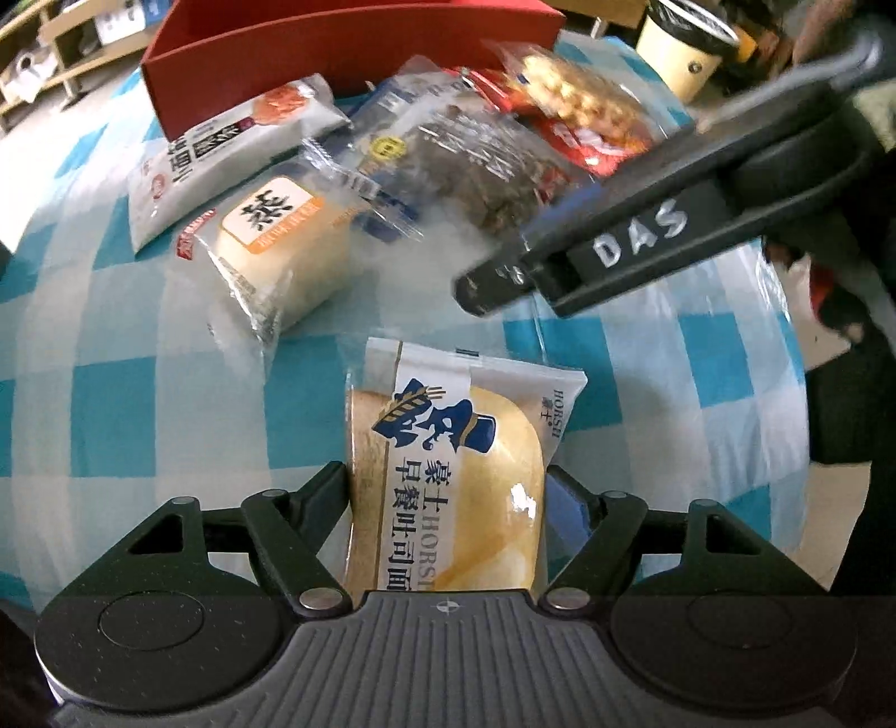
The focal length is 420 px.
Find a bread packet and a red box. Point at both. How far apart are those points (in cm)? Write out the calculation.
Bread packet: pixel (452, 438), depth: about 12.5 cm
Red box: pixel (216, 54), depth: about 14.3 cm
Difference in the image plane: about 22.3 cm
Depth difference = 14.3 - 12.5 = 1.8 cm
Straight-line distance = sqrt(difference in the image plane^2 + depth difference^2) = sqrt(22.3^2 + 1.8^2) = 22.4 cm
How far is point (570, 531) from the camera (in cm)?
10.7
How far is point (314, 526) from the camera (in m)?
0.10
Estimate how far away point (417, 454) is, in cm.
12.3
